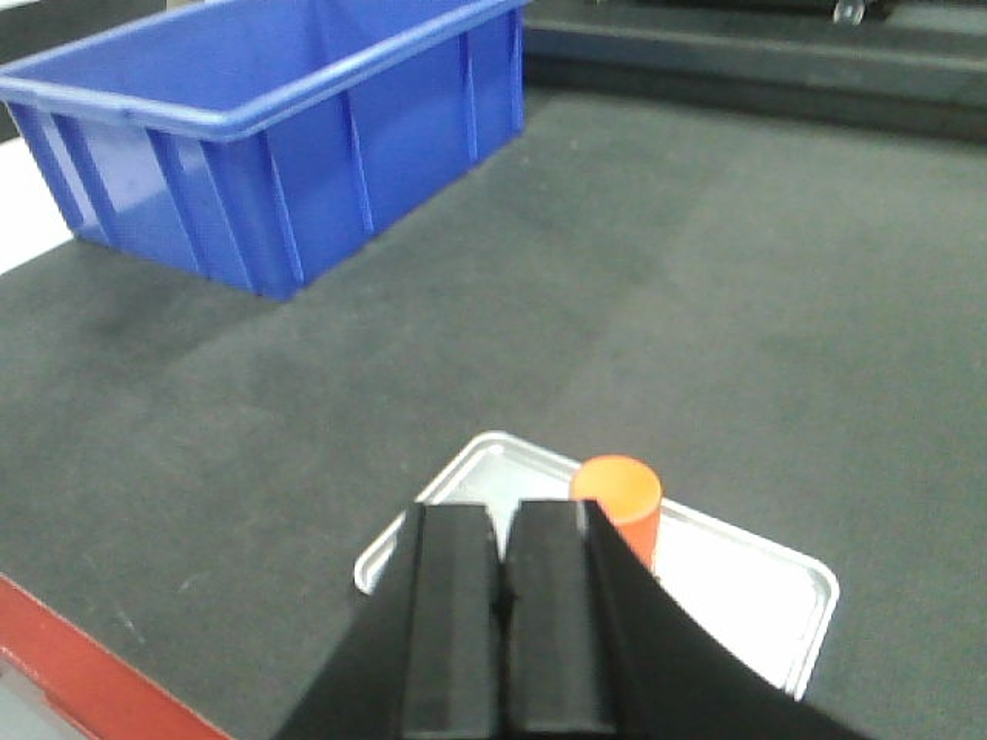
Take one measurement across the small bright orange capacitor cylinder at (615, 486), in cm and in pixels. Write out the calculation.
Actual size ≈ 4.7 cm
Opposite edges: (587, 461), (658, 526)
Size in pixels = √((658 − 587)² + (526 − 461)²) = 96 px
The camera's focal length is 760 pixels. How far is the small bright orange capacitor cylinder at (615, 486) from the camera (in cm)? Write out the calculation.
Depth = focal length × actual size / size in pixels = 760 × 4.7 / 96 = 37.2 cm
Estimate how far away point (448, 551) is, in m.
0.099
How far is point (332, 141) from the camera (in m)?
0.677
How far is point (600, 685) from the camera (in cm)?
7.8
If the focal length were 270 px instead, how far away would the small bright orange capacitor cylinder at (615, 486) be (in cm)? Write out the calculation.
Depth = focal length × actual size / size in pixels = 270 × 4.7 / 96 = 13.2 cm
